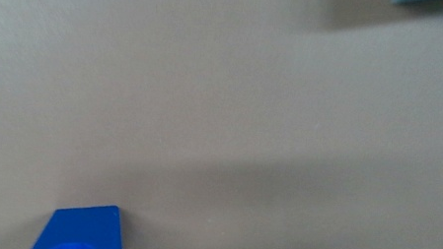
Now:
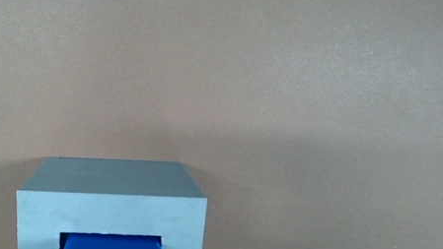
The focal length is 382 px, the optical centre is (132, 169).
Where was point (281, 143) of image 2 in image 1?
out of view
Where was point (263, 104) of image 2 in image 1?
out of view
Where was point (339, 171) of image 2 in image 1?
out of view
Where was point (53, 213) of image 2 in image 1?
out of view
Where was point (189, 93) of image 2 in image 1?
out of view
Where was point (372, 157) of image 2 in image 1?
out of view
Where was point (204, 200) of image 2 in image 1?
out of view
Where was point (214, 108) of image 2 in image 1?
out of view
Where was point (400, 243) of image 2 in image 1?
out of view
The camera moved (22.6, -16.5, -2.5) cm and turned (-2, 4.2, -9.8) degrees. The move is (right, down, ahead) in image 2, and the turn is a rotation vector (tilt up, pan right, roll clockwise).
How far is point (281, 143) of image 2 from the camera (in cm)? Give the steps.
In image 1: out of view, so can't triangulate
Depth by eye ~ 25.7 cm
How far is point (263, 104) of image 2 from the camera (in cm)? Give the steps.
In image 1: out of view, so can't triangulate
Depth by eye ~ 25.0 cm
